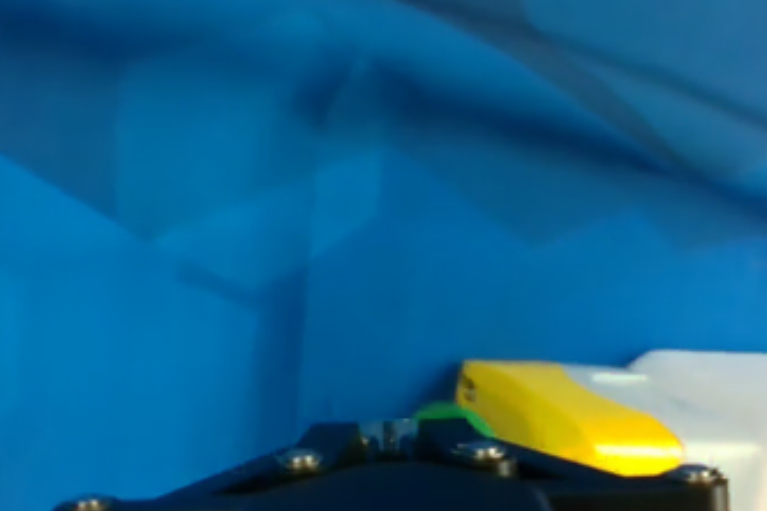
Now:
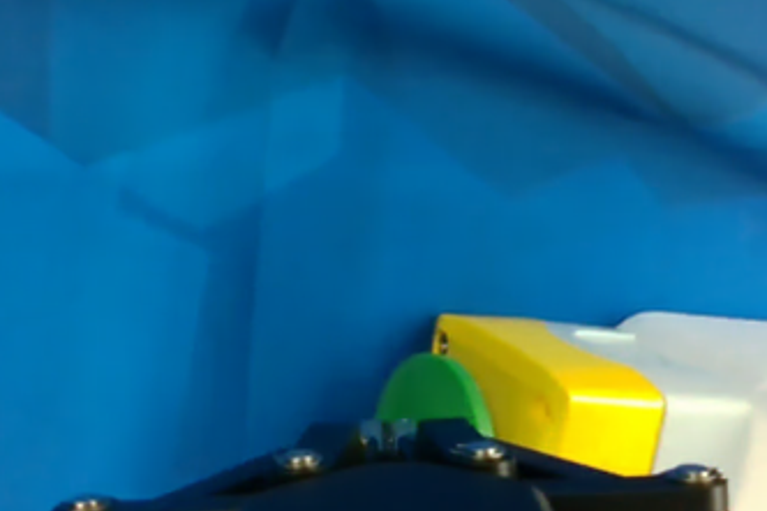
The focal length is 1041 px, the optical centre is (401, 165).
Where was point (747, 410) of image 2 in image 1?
[757, 452]
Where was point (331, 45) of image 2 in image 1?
[369, 120]
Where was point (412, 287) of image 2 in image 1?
[443, 338]
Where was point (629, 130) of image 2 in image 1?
[644, 183]
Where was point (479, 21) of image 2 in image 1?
[507, 95]
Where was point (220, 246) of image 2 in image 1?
[267, 309]
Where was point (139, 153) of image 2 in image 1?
[194, 228]
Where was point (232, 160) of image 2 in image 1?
[278, 230]
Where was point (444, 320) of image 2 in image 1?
[469, 366]
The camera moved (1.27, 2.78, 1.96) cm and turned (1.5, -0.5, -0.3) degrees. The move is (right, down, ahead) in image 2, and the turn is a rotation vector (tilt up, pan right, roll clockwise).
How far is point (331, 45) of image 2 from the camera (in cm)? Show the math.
Match in image 1: (369, 120)
Lens distortion: small
Corrected for the turn = (369, 120) rotated by (-1.5, 0.5, 0.3) degrees = (378, 147)
Parallax in y = 147 - 45 = 102 px
Pixels from centre = 147 - 165 = -18 px
Depth = (focal length * move down - pixels from centre * move ahead) / parallax = (1041 * 2.78 - (-18) * 1.96) / 102 = (2893.98 - (-35.28)) / 102 = 2929.26 / 102 = 28.7 cm
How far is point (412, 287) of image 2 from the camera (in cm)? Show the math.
Match in image 1: (443, 338)
Lens distortion: small
Corrected for the turn = (443, 338) rotated by (-1.5, 0.5, 0.3) degrees = (451, 366)
Parallax in y = 366 - 287 = 79 px
Pixels from centre = 366 - 165 = 201 px
Depth = (focal length * move down - pixels from centre * move ahead) / parallax = (1041 * 2.78 - 201 * 1.96) / 79 = (2893.98 - 393.96) / 79 = 2500.02 / 79 = 31.6 cm
